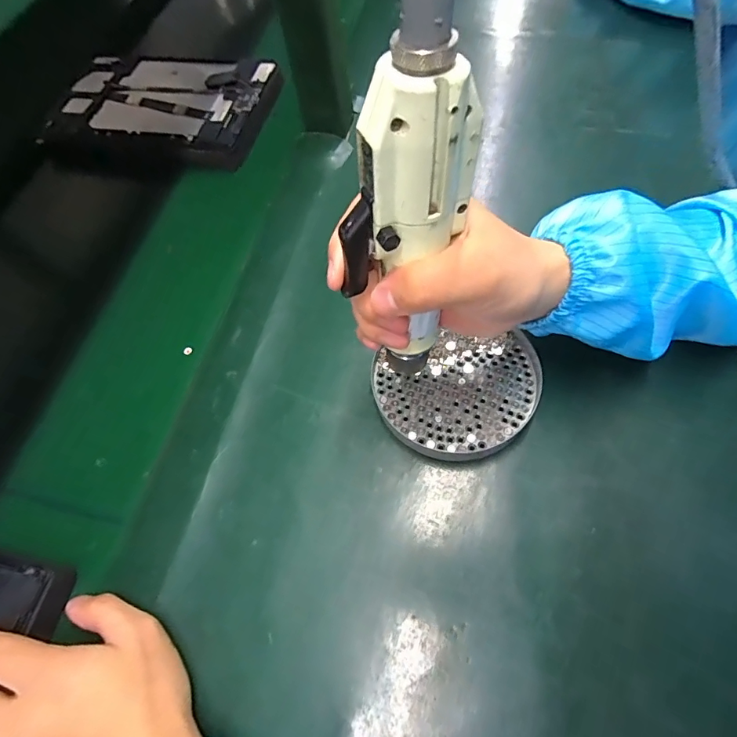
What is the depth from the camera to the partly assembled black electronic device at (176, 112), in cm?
48.8
